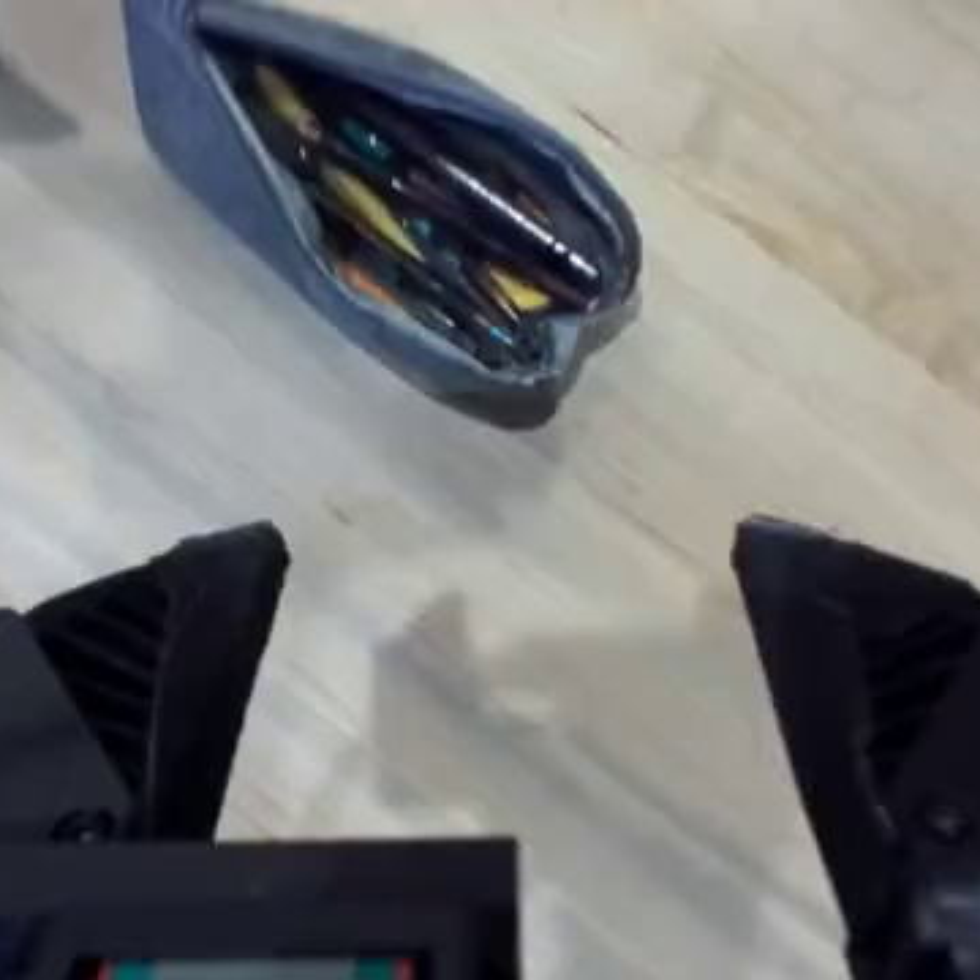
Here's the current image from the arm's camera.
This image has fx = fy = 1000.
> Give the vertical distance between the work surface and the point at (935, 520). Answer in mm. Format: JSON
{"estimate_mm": 0}
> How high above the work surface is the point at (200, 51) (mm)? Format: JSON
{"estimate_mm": 92}
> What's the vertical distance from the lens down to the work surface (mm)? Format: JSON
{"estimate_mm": 433}
